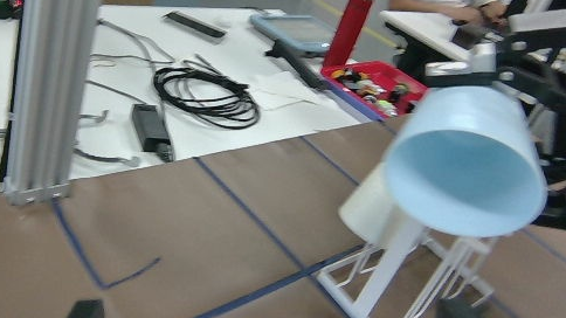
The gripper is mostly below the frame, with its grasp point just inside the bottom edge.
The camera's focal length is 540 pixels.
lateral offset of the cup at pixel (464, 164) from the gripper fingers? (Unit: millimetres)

147 millimetres right or so.

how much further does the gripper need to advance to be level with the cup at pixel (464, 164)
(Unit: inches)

That'd be 8.6 inches.

